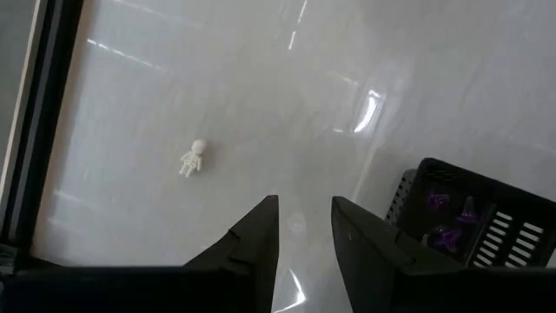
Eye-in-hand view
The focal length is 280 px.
1. how far forward must the claw go to be level with the small white skeleton at (x=192, y=159)
About 14cm.
2. Which side would I find the small white skeleton at (x=192, y=159) on relative to my fingers, left or right?
Left.
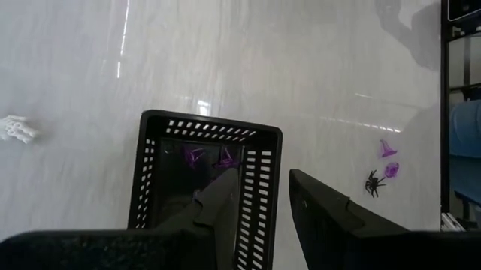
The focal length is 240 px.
3. how far forward must the claw go to be level with the black basket at (x=174, y=132)
About 10cm.
4. Which side would I find the black basket at (x=174, y=132) on relative to my fingers, left or right?
Left.
